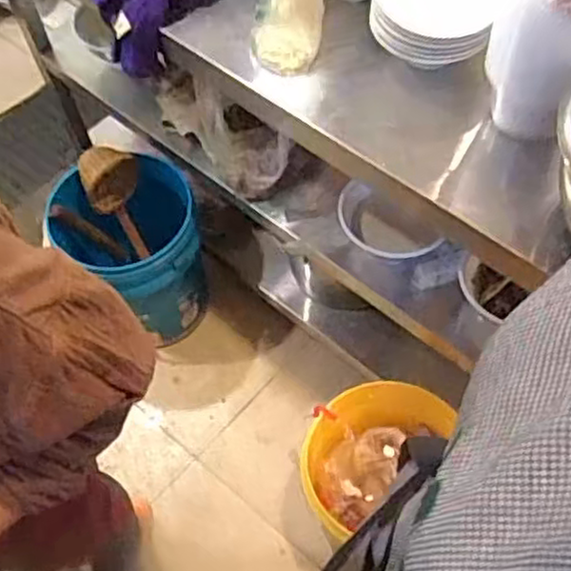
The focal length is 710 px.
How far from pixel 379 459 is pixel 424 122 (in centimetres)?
64.1

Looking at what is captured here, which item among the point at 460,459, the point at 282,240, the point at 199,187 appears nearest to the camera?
the point at 460,459

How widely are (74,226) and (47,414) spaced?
1.04m

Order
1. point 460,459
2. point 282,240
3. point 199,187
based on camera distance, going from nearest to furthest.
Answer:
point 460,459, point 282,240, point 199,187

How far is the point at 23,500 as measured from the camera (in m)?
0.53

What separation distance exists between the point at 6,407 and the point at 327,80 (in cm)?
70.3

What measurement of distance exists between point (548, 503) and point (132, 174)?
1367 millimetres

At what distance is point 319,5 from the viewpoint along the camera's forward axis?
102.1 cm

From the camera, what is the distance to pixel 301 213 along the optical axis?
1.37 meters

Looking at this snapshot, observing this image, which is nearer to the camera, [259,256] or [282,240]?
[282,240]

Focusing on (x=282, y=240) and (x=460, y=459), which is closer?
(x=460, y=459)

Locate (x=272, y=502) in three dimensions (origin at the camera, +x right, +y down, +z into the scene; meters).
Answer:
(-0.027, 0.454, 1.440)

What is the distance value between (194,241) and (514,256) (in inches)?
27.05

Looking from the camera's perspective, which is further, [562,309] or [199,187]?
[199,187]

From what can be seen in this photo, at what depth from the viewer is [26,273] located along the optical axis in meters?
0.45

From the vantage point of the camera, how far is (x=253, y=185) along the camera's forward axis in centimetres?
124.8

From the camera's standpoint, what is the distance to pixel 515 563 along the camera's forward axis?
243 millimetres

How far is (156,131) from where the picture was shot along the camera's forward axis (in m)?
1.45

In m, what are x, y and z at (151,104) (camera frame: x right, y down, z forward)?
(-0.264, -0.351, 1.437)

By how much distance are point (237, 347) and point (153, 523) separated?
1.468ft

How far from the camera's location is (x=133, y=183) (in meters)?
1.52

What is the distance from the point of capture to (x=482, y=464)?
0.29m

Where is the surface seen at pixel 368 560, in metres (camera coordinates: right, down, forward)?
(0.069, 0.230, 0.572)
